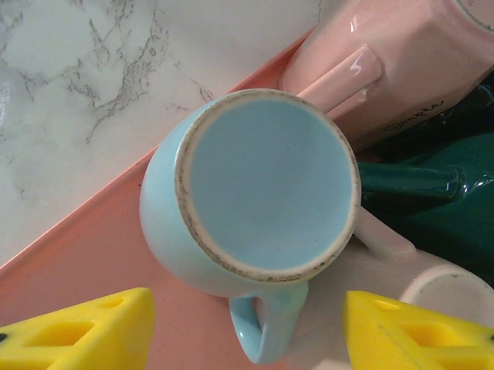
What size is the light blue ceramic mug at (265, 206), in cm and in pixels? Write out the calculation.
Physical span ≈ 6.7 cm
Edge pixels: (185, 281), (342, 135)
Apparent span = sqrt((342 - 185)^2 + (281 - 135)^2) = 214 px
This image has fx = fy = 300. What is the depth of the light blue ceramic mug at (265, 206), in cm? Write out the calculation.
Distance = focal length * physical span / apparent span = 300 * 6.7 / 214 = 9.4 cm
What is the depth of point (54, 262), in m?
0.156
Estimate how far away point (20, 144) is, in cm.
16.4
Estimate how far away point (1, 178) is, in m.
0.159
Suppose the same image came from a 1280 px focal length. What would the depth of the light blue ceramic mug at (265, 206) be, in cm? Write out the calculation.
Distance = focal length * physical span / apparent span = 1280 * 6.7 / 214 = 40.1 cm
